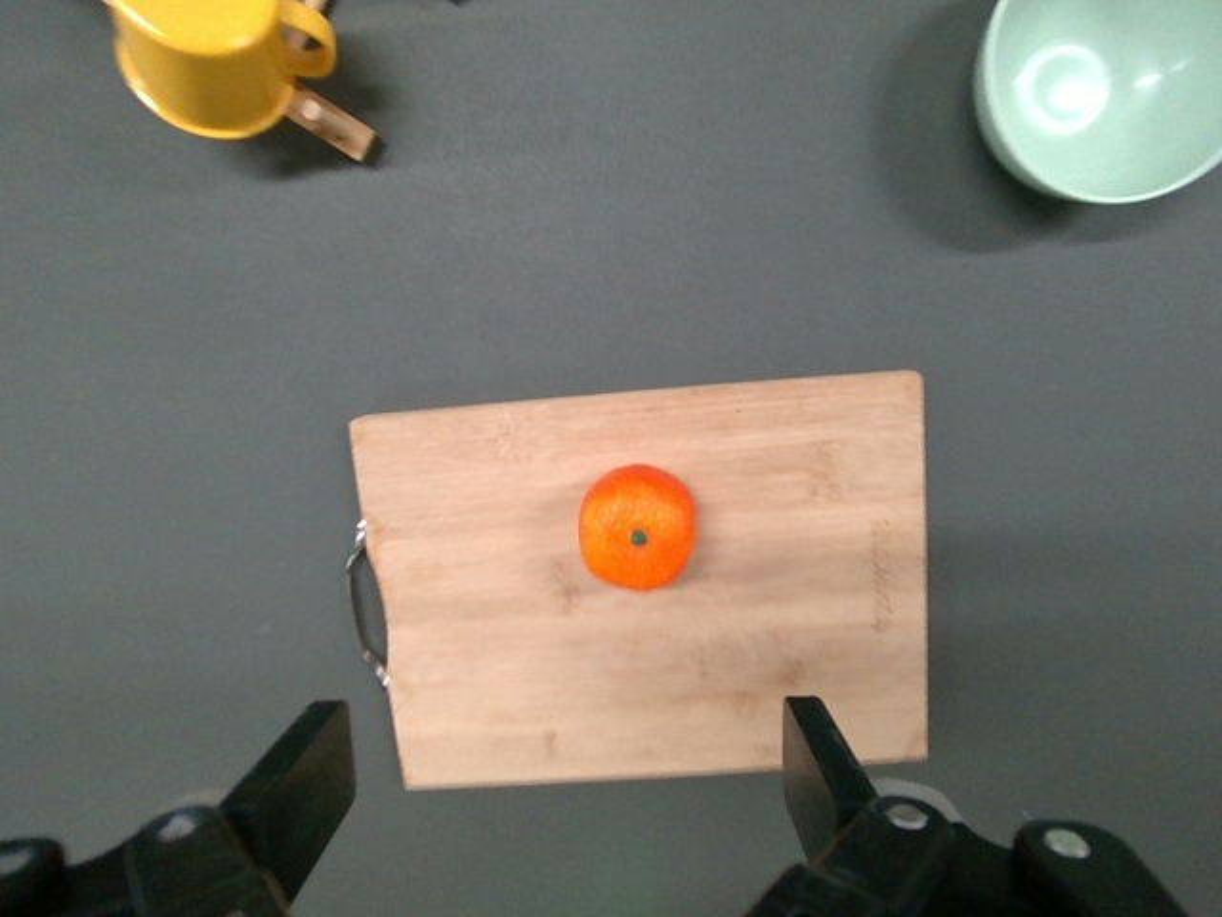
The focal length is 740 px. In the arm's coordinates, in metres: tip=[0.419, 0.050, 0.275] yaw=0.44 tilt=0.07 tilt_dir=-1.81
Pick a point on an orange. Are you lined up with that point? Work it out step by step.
Orange: at (638, 511)
Where the gripper would land: (616, 526)
Gap right in the picture ≈ 0.012 m
Gap up in the picture ≈ 0.007 m
Picture right, in the arm's axes = (cos(yaw), sin(yaw)) = (cos(0.44), sin(0.44)) = (0.905, 0.426)
Picture up, in the arm's axes = (-sin(yaw), cos(yaw)) = (-0.426, 0.905)
Move = gap right × picture right + gap up × picture up = 0.012 × (0.905, 0.426) + 0.007 × (-0.426, 0.905) = (0.008, 0.011) m
New position = tip + move = (0.419, 0.050) + (0.008, 0.011) = (0.427, 0.061) m
Length of the move = √(0.008² + 0.011²) = 0.014 m
Lined up (within 0.02 m)? 0.014 < 0.02, so yes
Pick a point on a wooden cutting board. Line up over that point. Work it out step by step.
Wooden cutting board: at (537, 673)
Where the gripper would land: (616, 526)
Gap right in the picture ≈ -0.053 m
Gap up in the picture ≈ -0.106 m
Picture right, in the arm's axes = (cos(yaw), sin(yaw)) = (cos(0.44), sin(0.44)) = (0.905, 0.426)
Picture up, in the arm's axes = (-sin(yaw), cos(yaw)) = (-0.426, 0.905)
Move = gap right × picture right + gap up × picture up = -0.053 × (0.905, 0.426) + (-0.106) × (-0.426, 0.905) = (-0.003, -0.119) m
New position = tip + move = (0.419, 0.050) + (-0.003, -0.119) = (0.416, -0.069) m
Length of the move = √((-0.003)² + (-0.119)²) = 0.119 m
Lined up before moving (within 0.02 m)? 0.119 ≥ 0.02, so no
